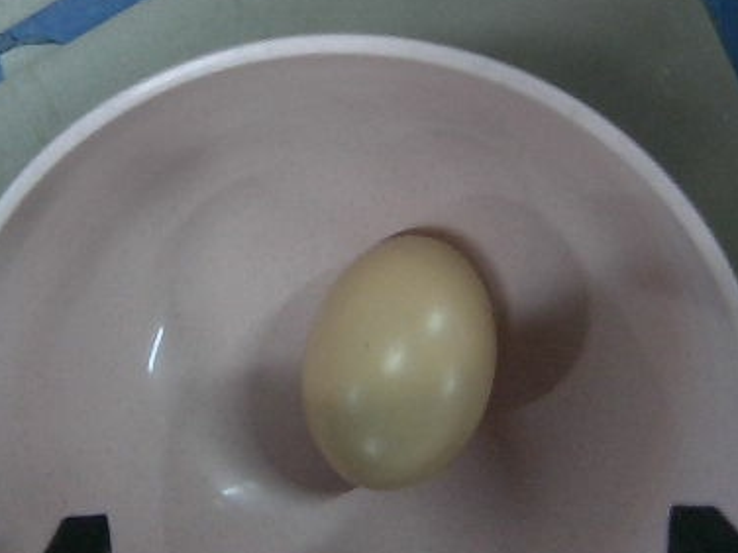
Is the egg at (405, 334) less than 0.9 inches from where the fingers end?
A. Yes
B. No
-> B
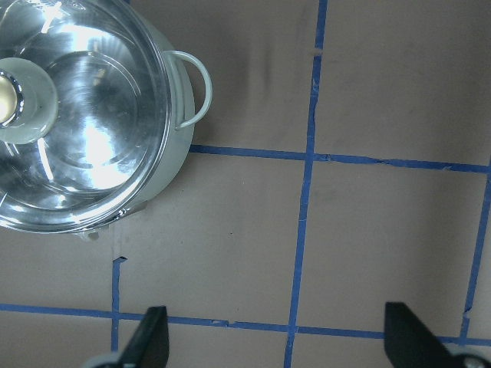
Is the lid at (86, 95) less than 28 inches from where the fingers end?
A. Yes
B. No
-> A
